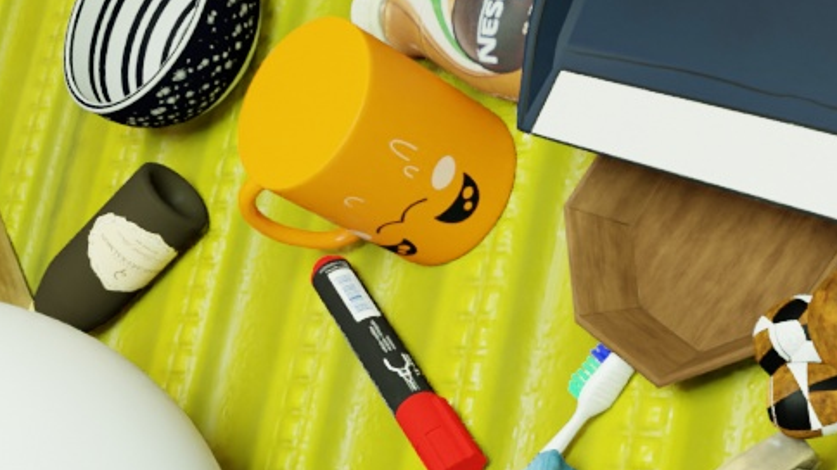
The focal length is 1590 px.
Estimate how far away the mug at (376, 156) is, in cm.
69.6
